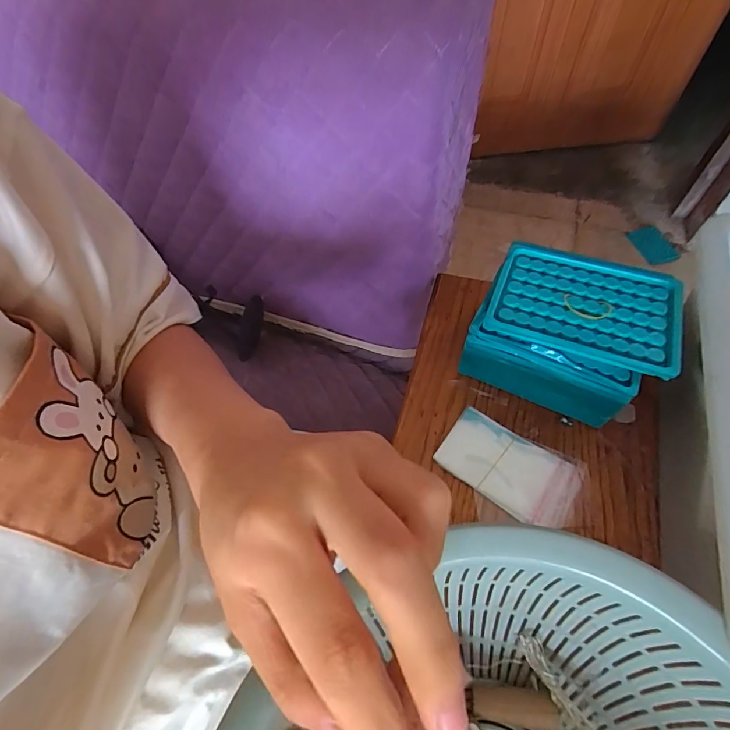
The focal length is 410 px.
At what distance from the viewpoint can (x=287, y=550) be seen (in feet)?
0.369

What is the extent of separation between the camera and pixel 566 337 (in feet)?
0.981

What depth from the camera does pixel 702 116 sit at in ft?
3.884

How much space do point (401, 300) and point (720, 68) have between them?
4.305ft

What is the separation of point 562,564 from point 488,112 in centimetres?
133.4

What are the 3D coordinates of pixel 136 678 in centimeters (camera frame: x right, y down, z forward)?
(-13.2, 18.1, 23.9)

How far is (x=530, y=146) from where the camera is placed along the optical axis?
130.5 centimetres

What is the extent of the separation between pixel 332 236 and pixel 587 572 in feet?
1.127

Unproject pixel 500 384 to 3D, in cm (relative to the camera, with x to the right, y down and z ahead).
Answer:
(12.3, 1.8, 37.6)

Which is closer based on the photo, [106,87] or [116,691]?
[116,691]

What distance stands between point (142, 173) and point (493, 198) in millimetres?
1086

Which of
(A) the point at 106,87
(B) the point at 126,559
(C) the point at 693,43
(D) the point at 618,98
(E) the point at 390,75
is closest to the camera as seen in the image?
(B) the point at 126,559

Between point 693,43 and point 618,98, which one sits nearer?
point 693,43

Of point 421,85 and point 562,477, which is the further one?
point 562,477

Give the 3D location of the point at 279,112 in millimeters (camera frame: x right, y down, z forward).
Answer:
(-71, -211, 345)

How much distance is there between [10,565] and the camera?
0.586ft

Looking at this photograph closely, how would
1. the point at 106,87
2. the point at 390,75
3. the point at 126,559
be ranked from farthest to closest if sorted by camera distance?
the point at 106,87 > the point at 390,75 > the point at 126,559

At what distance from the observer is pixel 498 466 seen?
1.126ft

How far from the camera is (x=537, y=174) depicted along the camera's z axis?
126.6 cm

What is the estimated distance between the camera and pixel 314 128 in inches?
13.60

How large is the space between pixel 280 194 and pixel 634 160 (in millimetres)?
1249

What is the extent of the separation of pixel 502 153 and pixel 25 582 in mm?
1500

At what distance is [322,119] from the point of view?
336 millimetres
